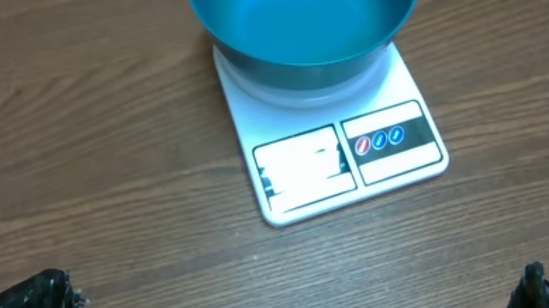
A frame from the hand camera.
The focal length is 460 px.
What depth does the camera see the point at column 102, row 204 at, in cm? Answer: 36.3 cm.
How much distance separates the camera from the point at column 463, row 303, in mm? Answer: 322 mm.
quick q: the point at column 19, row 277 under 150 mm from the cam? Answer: Nope.
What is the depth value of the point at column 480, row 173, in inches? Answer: 14.2 in.
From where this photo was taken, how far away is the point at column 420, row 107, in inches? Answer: 14.4 in.
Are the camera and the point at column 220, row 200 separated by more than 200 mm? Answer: Yep.
